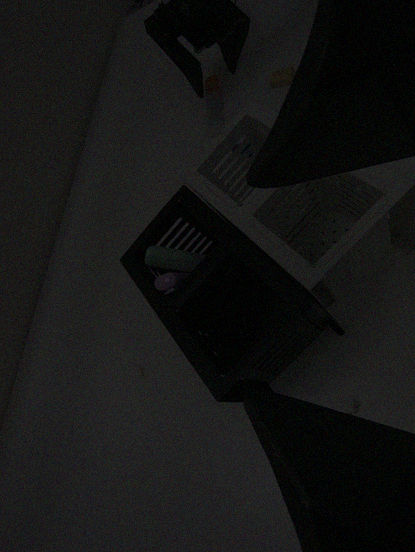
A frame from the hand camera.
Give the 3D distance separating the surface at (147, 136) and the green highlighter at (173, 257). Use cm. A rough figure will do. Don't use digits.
thirty-seven centimetres
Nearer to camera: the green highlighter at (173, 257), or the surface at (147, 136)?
the green highlighter at (173, 257)
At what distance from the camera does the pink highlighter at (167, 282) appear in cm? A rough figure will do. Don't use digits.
thirty-one centimetres
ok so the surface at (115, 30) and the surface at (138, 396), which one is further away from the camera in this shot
the surface at (115, 30)
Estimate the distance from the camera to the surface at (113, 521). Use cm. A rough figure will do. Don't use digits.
forty-one centimetres
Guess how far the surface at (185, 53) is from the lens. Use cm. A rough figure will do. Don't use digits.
forty-seven centimetres
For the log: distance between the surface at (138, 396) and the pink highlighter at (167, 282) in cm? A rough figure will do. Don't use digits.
twenty-two centimetres
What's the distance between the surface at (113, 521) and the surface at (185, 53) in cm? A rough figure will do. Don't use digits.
sixty-three centimetres
